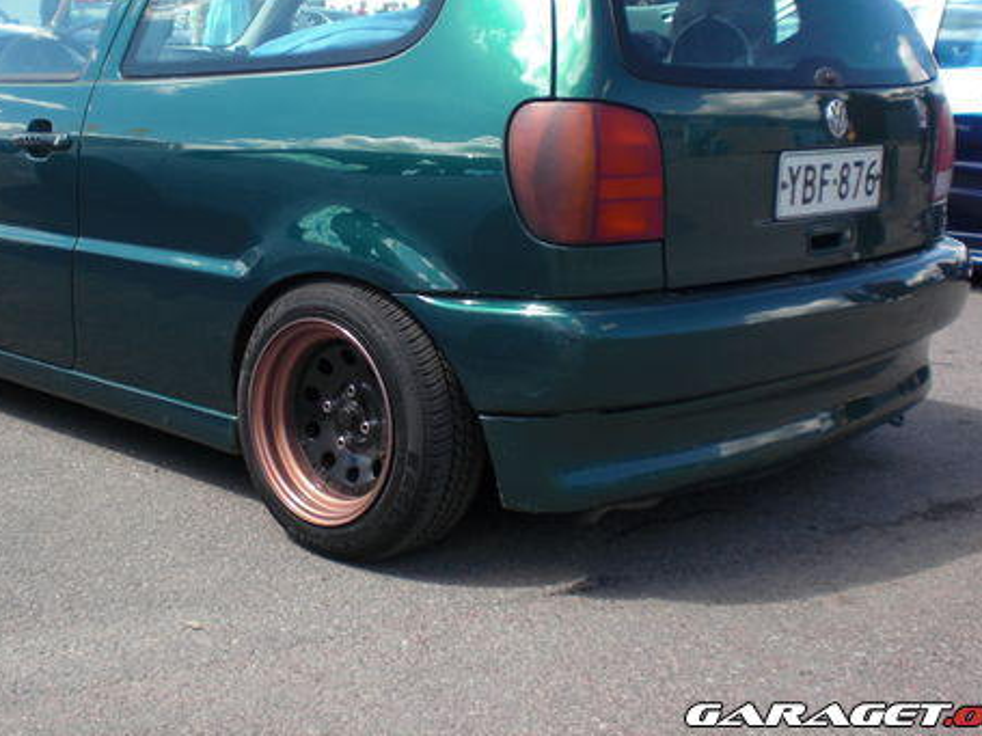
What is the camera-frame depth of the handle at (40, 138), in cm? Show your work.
Edge pixels: (15, 138), (74, 138)
True size across the line of sight ≈ 12.5 cm
Size in the image = 74 − 15 = 59 px
Focal length ≈ 1520 px
Distance = focal length × true size ÷ size in the image = 1520 × 12.5 ÷ 59 = 322.0 cm
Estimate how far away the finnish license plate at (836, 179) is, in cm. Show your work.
Edge pixels: (776, 186), (882, 180)
True size across the line of sight ≈ 19.8 cm
Size in the image = √((882 − 776)² + (186 − 180)²) = 106 px
Distance = focal length × true size ÷ size in the image = 1520 × 19.8 ÷ 106 = 283.9 cm
